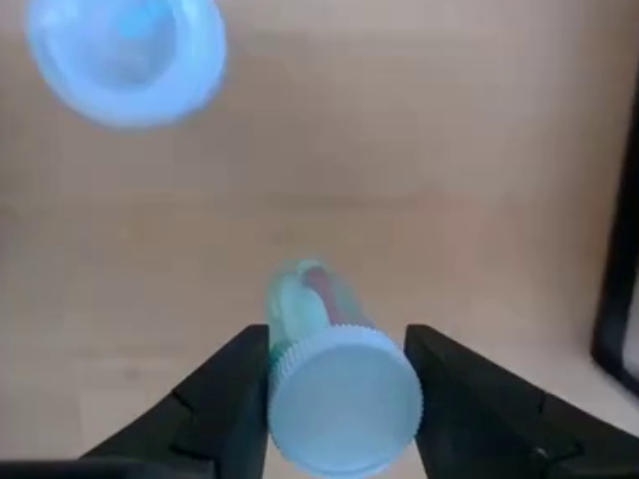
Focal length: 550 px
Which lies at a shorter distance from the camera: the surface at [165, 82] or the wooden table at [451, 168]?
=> The surface at [165, 82]
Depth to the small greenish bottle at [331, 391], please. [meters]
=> Approximately 0.091 m
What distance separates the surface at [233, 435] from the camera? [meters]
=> Approximately 0.066 m
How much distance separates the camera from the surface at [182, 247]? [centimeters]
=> Approximately 16.7 cm
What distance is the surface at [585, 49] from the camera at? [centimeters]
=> Approximately 16.4 cm
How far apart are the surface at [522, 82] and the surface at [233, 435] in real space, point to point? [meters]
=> Approximately 0.139 m
